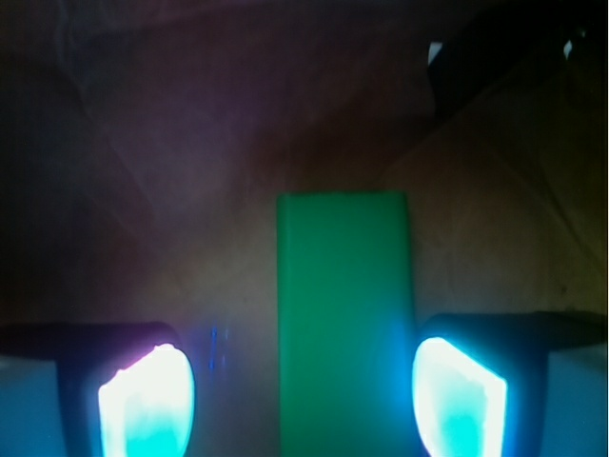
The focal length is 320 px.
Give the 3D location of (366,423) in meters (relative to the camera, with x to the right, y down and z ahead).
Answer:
(0.016, 0.039, 0.062)

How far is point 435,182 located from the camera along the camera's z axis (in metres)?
0.085

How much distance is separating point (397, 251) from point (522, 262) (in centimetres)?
4.3

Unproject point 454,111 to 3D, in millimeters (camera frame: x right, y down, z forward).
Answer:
(46, -34, 86)

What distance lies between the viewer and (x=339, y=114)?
86 millimetres

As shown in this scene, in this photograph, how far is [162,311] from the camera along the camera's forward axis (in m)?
0.078

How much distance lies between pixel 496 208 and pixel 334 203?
0.049 m

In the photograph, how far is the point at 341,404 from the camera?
62mm

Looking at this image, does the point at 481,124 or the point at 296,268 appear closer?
the point at 296,268

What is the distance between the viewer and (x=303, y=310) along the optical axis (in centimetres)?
6.4

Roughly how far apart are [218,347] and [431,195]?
0.068 m

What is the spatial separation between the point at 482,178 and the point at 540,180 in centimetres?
1.6

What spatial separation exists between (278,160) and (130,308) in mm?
54

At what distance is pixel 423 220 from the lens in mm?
83

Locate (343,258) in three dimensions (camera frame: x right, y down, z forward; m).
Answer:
(0.011, 0.005, 0.066)

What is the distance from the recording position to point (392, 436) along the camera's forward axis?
6.2 centimetres

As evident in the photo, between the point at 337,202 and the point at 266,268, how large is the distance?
0.026m

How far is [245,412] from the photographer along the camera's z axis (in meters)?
0.075

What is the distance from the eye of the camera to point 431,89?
0.086 meters
